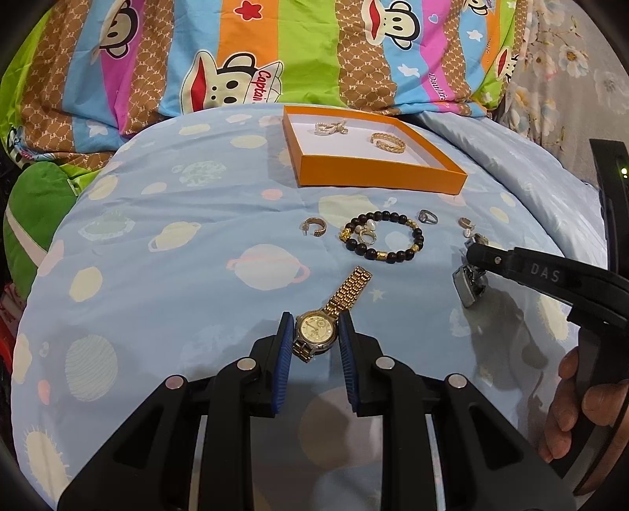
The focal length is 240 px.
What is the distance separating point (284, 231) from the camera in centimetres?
18.2

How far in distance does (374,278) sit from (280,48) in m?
0.530

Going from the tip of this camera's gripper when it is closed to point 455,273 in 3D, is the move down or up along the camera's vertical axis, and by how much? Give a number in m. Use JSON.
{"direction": "up", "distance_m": 0.020}

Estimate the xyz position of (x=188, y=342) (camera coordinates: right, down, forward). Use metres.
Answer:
(-0.071, 0.049, 0.116)

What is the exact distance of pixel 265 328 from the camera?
13.0 centimetres

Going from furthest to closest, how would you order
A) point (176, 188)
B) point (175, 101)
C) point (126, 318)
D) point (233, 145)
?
point (175, 101)
point (233, 145)
point (176, 188)
point (126, 318)

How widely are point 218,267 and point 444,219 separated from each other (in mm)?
215

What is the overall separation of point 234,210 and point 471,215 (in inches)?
10.03

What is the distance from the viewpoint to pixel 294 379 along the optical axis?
0.369 ft

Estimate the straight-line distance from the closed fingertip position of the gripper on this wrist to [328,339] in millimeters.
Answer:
16

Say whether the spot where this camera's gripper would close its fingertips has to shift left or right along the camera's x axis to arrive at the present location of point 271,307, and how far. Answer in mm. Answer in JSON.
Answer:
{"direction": "left", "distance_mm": 25}

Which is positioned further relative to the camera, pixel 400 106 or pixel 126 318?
pixel 400 106

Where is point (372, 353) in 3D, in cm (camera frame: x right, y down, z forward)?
(2.3, 3.8, 8.6)

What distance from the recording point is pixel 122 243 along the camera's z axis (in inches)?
6.02

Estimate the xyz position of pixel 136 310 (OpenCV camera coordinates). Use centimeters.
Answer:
(-11.3, 3.5, 12.1)

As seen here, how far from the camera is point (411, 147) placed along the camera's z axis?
1.139 feet

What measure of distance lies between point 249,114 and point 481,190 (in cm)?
40.7

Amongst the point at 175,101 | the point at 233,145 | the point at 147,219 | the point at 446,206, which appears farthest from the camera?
the point at 175,101

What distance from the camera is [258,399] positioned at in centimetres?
6.6

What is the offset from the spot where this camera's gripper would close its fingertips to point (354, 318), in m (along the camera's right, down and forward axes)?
(0.025, 0.003, 0.010)

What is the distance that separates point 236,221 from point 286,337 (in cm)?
11.5

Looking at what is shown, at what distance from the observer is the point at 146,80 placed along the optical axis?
33.8 cm

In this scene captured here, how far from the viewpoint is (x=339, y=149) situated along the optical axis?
30.1 cm

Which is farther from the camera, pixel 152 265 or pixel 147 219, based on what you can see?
pixel 147 219

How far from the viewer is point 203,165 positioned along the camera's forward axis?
238 mm

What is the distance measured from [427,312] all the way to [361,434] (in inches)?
3.54
